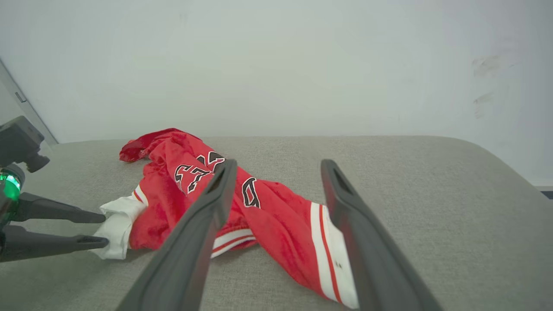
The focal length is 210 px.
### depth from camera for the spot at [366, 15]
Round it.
approximately 46 centimeters

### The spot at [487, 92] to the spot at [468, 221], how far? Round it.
approximately 48 centimeters

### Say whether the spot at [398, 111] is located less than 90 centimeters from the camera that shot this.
yes

